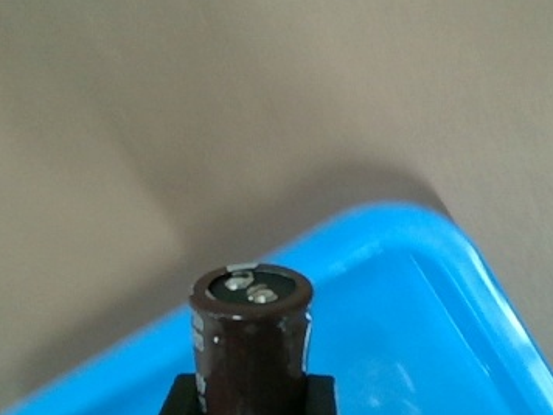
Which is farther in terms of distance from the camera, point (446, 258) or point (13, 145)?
point (13, 145)

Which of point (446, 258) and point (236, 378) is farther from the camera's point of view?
point (446, 258)

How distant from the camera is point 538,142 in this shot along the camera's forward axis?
22.8 cm

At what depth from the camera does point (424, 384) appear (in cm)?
25.6

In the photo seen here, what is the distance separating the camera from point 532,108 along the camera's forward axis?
0.225 m

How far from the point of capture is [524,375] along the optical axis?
8.60 inches

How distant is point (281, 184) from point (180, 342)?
75mm

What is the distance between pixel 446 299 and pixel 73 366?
0.573 ft

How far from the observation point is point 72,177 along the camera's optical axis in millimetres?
263

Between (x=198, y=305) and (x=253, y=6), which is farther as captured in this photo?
(x=253, y=6)

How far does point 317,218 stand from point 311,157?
2.5cm

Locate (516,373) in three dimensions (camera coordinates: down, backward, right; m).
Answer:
(0.061, -0.219, 0.088)

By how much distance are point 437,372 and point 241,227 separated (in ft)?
0.338

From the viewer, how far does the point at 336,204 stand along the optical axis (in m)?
0.247

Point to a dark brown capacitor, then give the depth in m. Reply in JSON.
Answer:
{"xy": [250, 392], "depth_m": 0.141}

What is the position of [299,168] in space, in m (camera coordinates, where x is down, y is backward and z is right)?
(-0.016, -0.246, 0.009)

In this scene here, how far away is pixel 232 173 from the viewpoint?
0.251 meters

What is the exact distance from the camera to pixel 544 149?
0.748 feet
